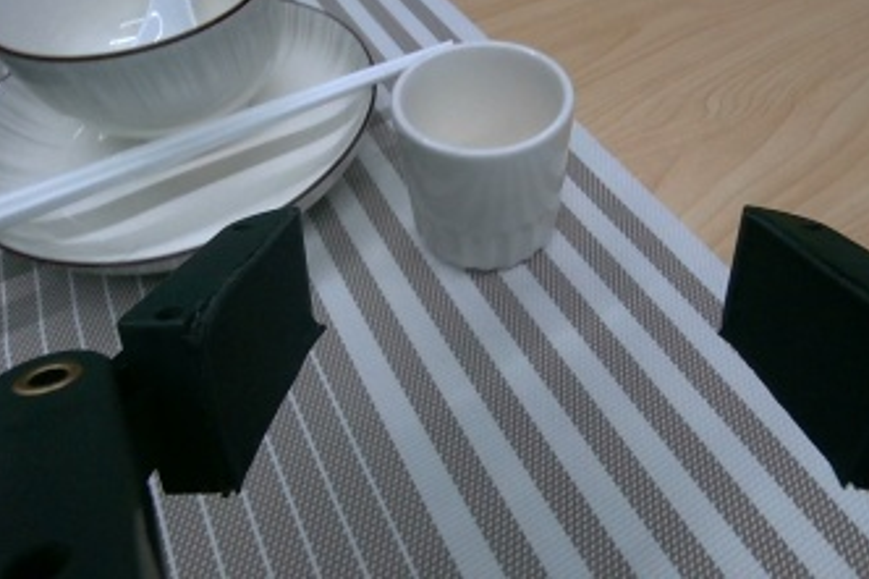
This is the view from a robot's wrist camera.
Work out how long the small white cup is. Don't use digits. eighty-six millimetres
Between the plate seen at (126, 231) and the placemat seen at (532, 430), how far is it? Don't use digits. one hundred ninety-three millimetres
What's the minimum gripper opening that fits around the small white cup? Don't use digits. fifty-six millimetres
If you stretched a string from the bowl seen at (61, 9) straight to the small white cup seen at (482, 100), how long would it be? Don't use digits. two hundred one millimetres
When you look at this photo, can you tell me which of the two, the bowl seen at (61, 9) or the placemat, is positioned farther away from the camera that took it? the bowl
